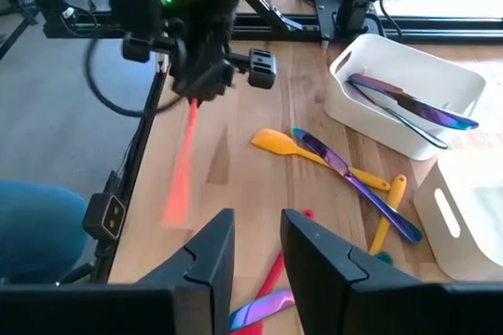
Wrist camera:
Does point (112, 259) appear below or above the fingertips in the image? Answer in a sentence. Point (112, 259) appears below the fingertips in the image.
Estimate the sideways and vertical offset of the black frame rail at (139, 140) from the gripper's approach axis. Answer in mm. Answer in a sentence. Aligning the claw with the black frame rail at (139, 140) in the gripper's frame takes 162 mm left and 73 mm down.
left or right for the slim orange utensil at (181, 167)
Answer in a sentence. Horizontally, the slim orange utensil at (181, 167) is offset from the gripper to the left.
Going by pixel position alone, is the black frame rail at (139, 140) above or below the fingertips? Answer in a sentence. In the 2D image, the black frame rail at (139, 140) is above the fingertips.
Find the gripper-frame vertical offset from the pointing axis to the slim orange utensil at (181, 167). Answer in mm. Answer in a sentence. In the end effector's frame, the vertical correction needed to align with the slim orange utensil at (181, 167) is 103 mm down.
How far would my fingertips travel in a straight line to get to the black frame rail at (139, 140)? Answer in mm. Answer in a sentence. The gap between the jaw tips and the black frame rail at (139, 140) is about 414 mm.
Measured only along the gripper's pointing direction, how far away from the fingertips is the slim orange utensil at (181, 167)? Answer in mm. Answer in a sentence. In the gripper's forward direction, the gap from the tips to the slim orange utensil at (181, 167) measures 326 mm.
